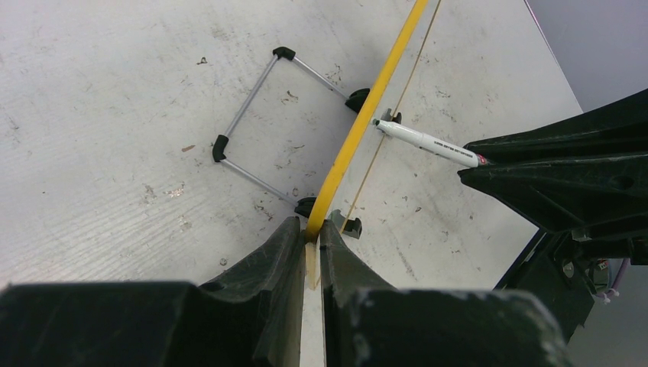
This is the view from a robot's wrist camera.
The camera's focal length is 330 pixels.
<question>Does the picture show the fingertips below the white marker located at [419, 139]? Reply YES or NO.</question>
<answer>YES.</answer>
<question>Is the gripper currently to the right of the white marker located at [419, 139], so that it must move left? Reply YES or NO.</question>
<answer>NO</answer>
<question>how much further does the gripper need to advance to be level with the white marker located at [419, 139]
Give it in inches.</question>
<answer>To be level with the white marker located at [419, 139], the gripper must still advance 2.8 in.</answer>
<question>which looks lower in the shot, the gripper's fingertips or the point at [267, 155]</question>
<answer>In the shot, the gripper's fingertips appear lower than the point at [267, 155].</answer>
